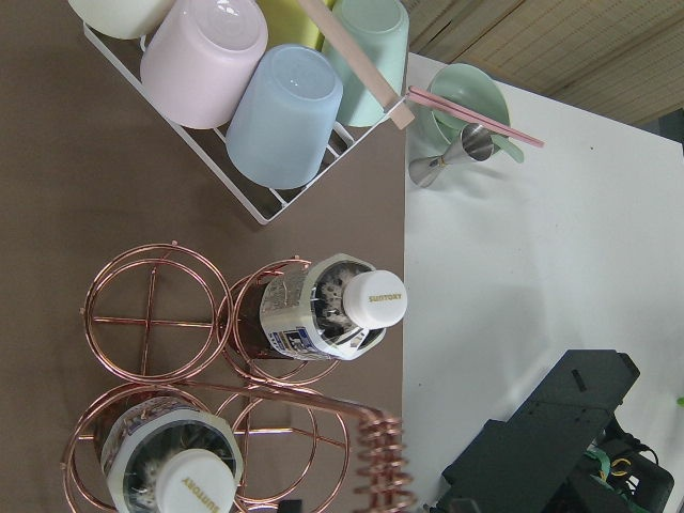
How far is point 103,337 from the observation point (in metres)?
0.392

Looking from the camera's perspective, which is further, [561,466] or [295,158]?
[561,466]

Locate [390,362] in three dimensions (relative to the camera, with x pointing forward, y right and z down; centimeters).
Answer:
(49.4, 4.8, 10.3)

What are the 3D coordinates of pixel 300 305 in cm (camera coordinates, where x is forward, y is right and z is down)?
(29.7, -2.5, 2.7)

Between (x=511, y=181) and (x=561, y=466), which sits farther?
(x=511, y=181)

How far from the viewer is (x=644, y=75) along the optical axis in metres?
1.640

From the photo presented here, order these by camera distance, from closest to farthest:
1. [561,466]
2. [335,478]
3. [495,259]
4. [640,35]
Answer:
[335,478]
[561,466]
[495,259]
[640,35]

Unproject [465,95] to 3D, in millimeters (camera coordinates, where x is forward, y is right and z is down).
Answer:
(699, 173, -230)

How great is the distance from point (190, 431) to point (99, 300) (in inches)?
7.41

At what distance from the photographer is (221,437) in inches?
10.41

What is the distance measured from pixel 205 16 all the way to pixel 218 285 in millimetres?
219

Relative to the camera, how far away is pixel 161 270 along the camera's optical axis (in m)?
0.419

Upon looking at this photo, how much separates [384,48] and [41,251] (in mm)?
302

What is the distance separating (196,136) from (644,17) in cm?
149.9

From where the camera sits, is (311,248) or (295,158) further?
(311,248)

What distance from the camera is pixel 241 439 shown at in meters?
0.424

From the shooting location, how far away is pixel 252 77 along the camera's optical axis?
0.330 m

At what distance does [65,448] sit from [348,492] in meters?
0.243

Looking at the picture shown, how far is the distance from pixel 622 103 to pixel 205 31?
6.262ft

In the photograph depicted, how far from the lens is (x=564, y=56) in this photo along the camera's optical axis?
161.1 centimetres

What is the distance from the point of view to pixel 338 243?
0.493 meters

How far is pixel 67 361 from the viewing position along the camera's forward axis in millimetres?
379

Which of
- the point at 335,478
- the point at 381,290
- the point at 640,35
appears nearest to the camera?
the point at 381,290
